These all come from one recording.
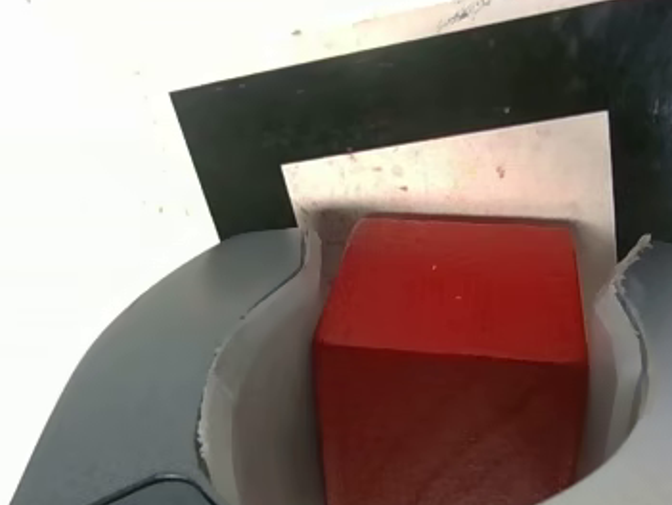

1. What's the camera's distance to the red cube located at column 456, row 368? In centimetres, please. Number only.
10.9
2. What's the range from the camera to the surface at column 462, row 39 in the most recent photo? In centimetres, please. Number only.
13.1
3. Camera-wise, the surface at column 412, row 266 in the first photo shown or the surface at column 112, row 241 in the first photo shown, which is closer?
surface at column 412, row 266 in the first photo shown
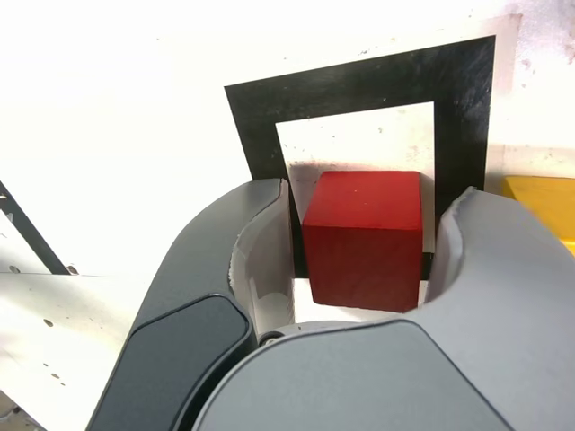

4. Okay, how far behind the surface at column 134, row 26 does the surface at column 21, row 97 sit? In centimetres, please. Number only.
3.6
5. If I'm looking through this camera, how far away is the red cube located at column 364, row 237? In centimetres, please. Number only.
11.4
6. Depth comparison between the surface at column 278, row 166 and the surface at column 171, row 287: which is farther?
surface at column 278, row 166
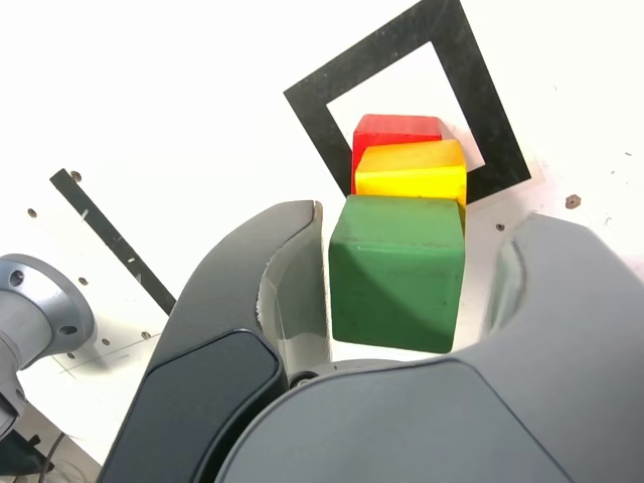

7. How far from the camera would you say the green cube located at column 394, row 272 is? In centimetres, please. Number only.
11.4
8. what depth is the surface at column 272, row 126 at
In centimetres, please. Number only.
22.9
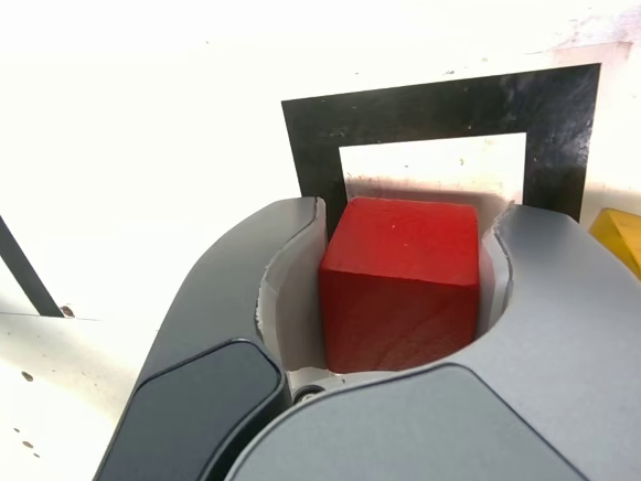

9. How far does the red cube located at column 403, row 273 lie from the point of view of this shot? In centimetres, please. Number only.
10.9
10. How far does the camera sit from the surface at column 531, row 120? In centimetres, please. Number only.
13.0
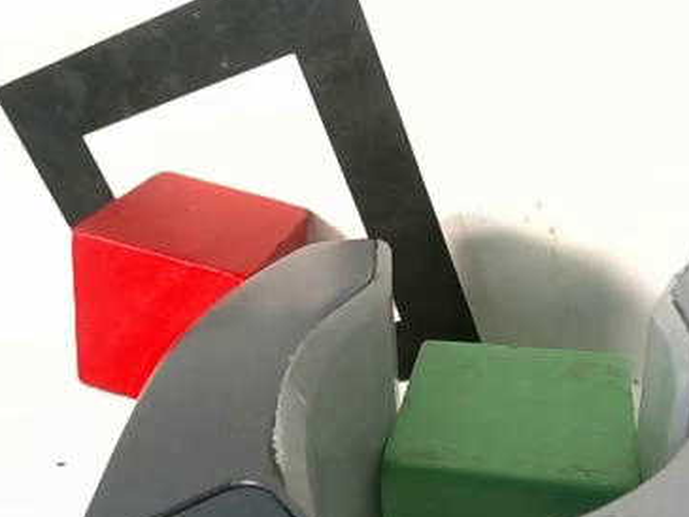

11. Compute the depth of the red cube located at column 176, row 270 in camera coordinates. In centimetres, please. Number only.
15.2
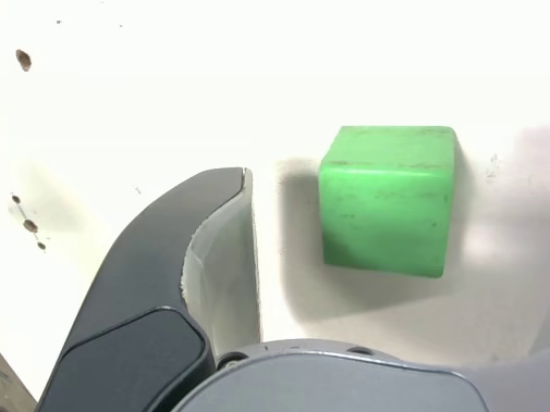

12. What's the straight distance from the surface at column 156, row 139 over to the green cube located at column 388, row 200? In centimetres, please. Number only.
11.8
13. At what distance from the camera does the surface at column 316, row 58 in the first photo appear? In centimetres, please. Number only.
13.8
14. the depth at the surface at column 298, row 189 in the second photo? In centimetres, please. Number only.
16.1
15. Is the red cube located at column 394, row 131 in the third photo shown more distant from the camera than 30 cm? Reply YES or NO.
NO
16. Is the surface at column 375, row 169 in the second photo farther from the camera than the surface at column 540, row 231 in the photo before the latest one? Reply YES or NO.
NO
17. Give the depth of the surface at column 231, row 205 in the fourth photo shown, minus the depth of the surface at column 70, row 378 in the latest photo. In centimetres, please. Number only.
11.6
